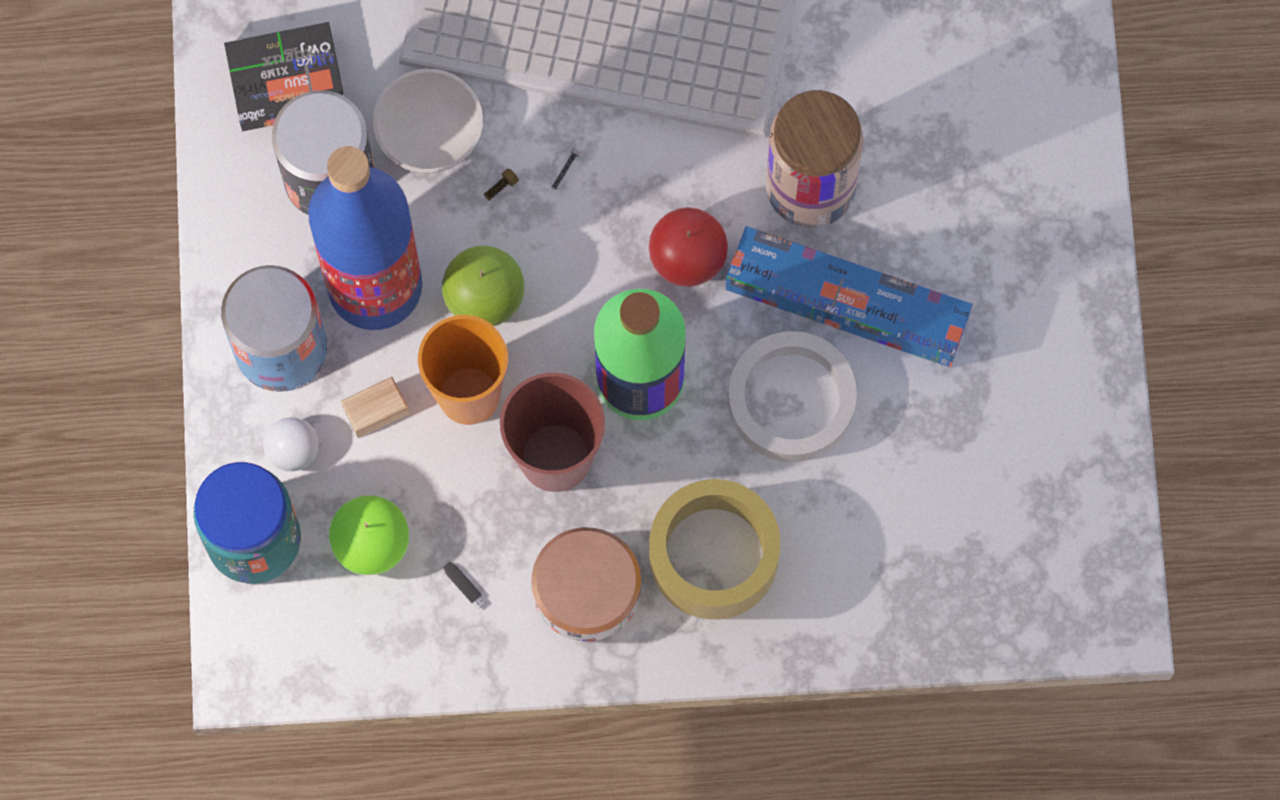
What is the depth value of the ball at (290, 444)?
=> 3.18 m
Give me the range from the camera to the spot at pixel (550, 187).
=> 3.28 m
How far away from the viewer does the block at (375, 407) sit?
=> 3.20 m
Estimate the distance from the camera to the bolt at (565, 168).
=> 3.27 m
Give the depth of the spot at pixel (899, 565) relative to the camera.
=> 3.19 m
Please give distance of the ball at (290, 444) from the bolt at (565, 168).
=> 0.32 m
